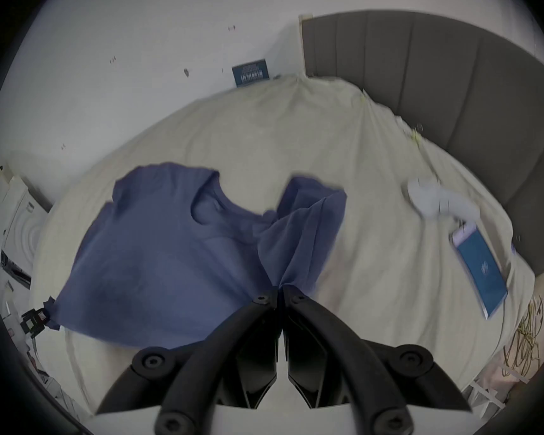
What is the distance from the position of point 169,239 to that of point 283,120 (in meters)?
0.347

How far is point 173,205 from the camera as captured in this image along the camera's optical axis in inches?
11.66

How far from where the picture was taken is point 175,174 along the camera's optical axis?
13.47 inches

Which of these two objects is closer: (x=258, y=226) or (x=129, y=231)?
(x=258, y=226)

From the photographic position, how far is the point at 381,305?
6.12 inches

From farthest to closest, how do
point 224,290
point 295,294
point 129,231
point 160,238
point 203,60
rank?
point 203,60
point 129,231
point 160,238
point 224,290
point 295,294

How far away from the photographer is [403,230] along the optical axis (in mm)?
191

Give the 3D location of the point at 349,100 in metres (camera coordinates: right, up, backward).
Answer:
(0.200, 0.307, -0.375)

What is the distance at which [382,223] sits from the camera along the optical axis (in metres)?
0.203

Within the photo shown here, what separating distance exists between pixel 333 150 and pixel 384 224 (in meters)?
0.157

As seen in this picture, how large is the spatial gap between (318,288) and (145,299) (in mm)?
249

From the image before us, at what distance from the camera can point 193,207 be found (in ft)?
0.920

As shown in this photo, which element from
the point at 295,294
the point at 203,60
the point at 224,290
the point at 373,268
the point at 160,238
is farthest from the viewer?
the point at 203,60

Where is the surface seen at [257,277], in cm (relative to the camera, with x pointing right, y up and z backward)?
(-1.7, -6.9, -19.9)

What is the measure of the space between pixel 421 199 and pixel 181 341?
0.370 meters

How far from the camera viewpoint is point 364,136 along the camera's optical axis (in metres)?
0.287

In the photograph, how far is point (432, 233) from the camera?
177 mm

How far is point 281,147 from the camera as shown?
320mm

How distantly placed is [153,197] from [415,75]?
0.599 m

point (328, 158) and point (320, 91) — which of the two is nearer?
point (328, 158)

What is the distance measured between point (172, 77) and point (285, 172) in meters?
0.864

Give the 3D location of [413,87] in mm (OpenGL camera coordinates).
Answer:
(288, 267, -225)

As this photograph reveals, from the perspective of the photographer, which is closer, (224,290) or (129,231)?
(224,290)
